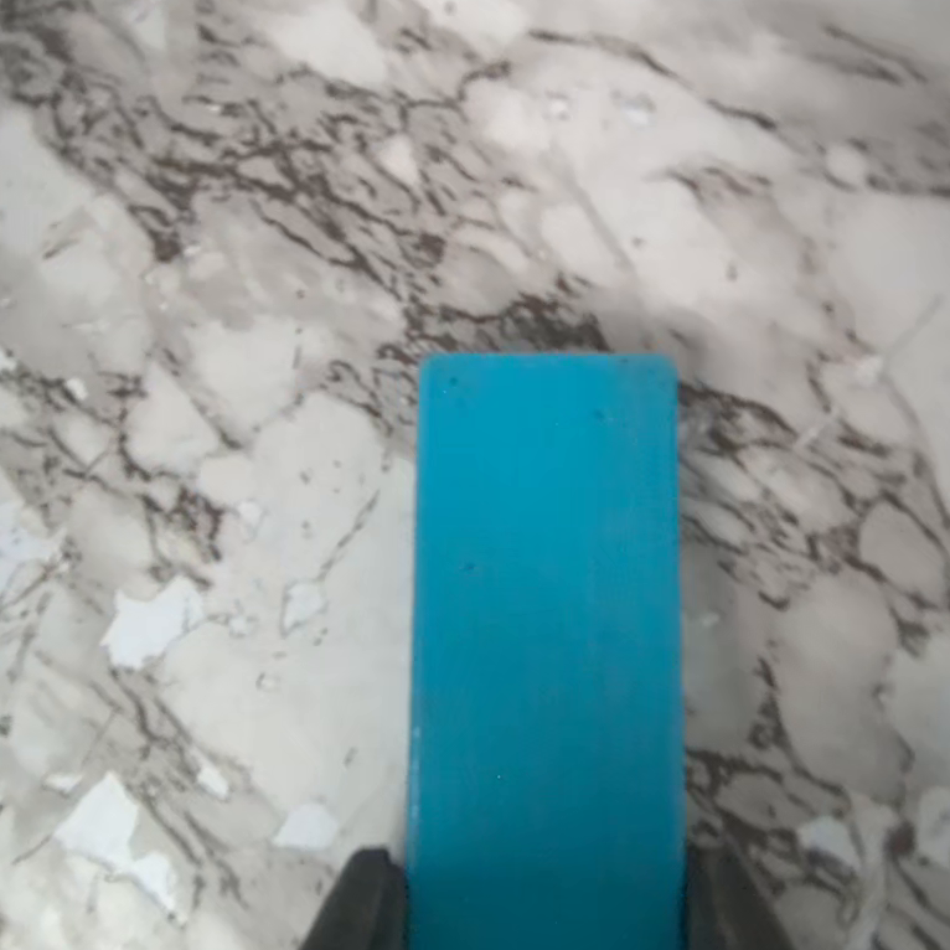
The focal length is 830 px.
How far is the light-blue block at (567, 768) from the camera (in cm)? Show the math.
Physical size ≈ 2.8 cm
Opposite edges: (411, 768), (681, 768)
Apparent size = 681 - 411 = 270 px
Distance = focal length * physical size / apparent size = 830 * 2.8 / 270 = 8.6 cm
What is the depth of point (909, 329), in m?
0.11
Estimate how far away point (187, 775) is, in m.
0.10
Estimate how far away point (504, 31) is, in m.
0.12
